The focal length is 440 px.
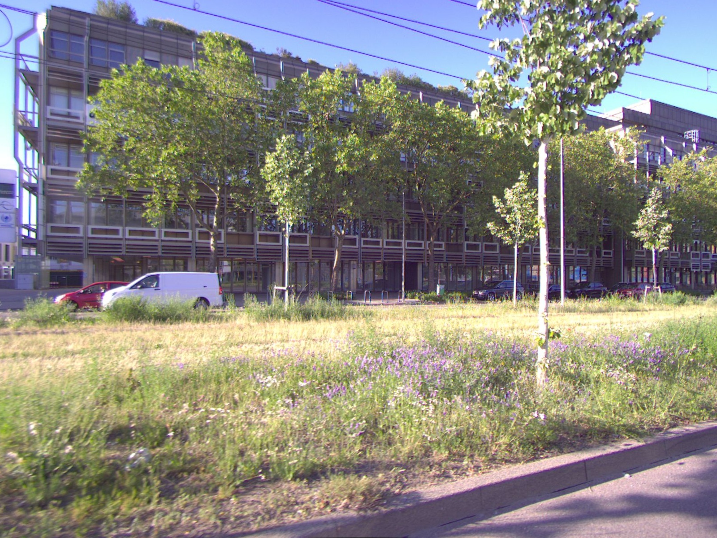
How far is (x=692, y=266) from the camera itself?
205 feet

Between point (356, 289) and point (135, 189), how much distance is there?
21479 millimetres

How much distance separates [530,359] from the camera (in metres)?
5.90

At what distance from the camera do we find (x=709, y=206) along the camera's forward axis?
46788 millimetres

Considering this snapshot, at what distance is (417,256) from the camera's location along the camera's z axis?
45.6m

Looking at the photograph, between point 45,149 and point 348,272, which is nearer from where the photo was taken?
point 45,149

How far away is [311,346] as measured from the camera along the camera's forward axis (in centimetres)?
734

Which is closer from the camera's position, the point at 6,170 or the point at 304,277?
the point at 6,170

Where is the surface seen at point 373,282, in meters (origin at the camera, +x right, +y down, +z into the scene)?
(1.86, 1.60, 53.60)

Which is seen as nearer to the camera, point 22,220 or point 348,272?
point 22,220

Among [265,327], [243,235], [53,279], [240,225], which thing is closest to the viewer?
[265,327]

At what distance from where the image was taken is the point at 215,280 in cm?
2113

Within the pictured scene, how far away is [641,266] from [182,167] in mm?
58045

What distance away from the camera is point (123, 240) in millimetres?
34163

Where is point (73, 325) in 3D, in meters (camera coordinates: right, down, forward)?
(-6.64, 1.27, 10.36)

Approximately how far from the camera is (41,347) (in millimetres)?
7493

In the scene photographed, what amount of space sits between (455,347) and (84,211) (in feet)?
115

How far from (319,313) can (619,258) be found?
47895 millimetres

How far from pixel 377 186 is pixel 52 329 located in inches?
912

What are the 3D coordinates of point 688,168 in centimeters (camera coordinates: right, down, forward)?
(3978, -1167, 5276)

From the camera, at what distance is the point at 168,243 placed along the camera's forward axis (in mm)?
36379

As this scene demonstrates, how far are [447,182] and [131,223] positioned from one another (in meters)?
24.7

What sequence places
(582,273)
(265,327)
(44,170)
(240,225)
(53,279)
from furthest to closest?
(53,279) → (582,273) → (240,225) → (44,170) → (265,327)
